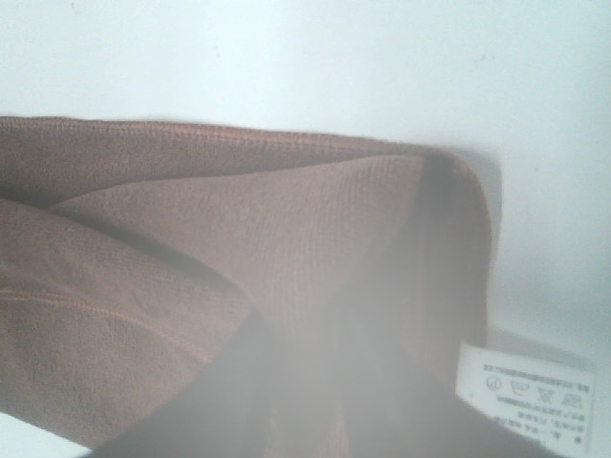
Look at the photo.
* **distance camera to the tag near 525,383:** 13.3 cm
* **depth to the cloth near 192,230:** 13.2 cm
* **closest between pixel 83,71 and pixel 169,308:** pixel 169,308
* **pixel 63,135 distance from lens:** 18.7 cm
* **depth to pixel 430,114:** 14.1 cm
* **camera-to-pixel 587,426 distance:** 12.6 cm
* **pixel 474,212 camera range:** 12.3 cm
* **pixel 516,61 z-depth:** 13.0 cm
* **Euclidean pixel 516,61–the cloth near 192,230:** 9.9 cm
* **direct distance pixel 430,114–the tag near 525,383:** 8.0 cm
